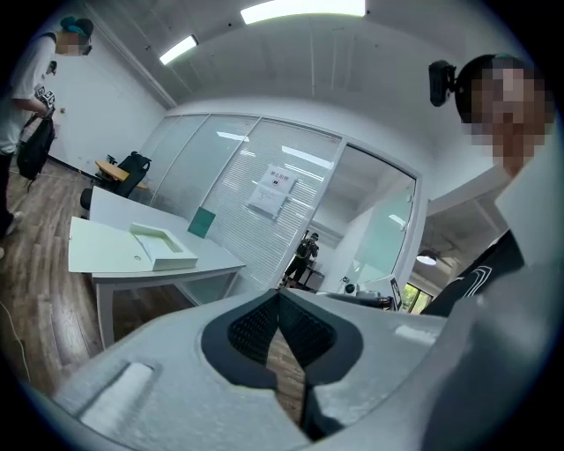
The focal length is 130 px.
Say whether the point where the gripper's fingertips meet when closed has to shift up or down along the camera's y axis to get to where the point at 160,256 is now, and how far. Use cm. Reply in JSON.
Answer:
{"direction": "down", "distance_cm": 7.4}

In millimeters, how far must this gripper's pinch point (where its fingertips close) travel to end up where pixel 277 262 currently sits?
1072

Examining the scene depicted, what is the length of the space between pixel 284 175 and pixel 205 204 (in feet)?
3.08

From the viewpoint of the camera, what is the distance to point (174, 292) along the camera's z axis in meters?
1.23

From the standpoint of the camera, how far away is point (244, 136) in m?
1.52

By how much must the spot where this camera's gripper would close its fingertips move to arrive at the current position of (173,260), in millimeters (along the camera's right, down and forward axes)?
(-461, 100, 355)

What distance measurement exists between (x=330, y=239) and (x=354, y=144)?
269.9cm

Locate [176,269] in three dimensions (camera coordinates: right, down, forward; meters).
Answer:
(-0.467, 0.203, 0.495)

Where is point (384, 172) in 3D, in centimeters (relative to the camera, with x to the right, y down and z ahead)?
(155.6, -77.9, 161.5)

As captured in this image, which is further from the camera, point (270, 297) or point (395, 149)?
point (395, 149)

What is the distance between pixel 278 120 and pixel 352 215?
2.74 meters

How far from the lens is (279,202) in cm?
124.0

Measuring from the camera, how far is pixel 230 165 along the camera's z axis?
1.45 m

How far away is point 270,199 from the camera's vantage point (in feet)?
4.13

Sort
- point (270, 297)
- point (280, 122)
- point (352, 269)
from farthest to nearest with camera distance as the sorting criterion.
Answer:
1. point (352, 269)
2. point (280, 122)
3. point (270, 297)

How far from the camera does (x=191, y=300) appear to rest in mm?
1229

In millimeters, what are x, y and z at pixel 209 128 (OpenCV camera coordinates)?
(-1160, -1575, 1746)

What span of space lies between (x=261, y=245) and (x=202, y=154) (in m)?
1.57

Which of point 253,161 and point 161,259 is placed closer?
point 161,259

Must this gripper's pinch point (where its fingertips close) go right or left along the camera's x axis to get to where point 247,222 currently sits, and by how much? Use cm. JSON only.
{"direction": "left", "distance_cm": 32.9}

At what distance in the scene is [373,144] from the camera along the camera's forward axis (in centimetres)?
118.5

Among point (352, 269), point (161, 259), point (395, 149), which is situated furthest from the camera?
point (352, 269)

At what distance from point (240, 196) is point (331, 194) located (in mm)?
2309

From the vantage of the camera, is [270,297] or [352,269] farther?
[352,269]

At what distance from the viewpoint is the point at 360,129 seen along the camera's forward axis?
1248 mm

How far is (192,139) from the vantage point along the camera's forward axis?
176.5 centimetres

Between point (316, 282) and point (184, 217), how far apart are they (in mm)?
3417
